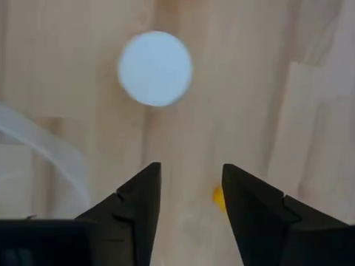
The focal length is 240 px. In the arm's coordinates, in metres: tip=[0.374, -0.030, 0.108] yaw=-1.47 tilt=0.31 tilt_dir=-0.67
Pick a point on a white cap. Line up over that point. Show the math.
White cap: at (156, 68)
Spot straight below the gripper: (157, 139)
Error right in the picture ≈ -0.010 m
Error up in the picture ≈ 0.055 m
Picture right, in the arm's axes = (cos(yaw), sin(yaw)) = (cos(-1.47), sin(-1.47)) = (0.101, -0.995)
Picture up, in the arm's axes = (-sin(yaw), cos(yaw)) = (0.995, 0.101)
Move = error right * picture right + error up * picture up = -0.010 * (0.101, -0.995) + 0.055 * (0.995, 0.101) = (0.054, 0.016) m
Target = tip + move = (0.374, -0.030) + (0.054, 0.016) = (0.428, -0.014) m
Length of the move = sqrt(0.054^2 + 0.016^2) = 0.056 m
Lined up already (within 0.02 m)? 0.056 >= 0.02, so no
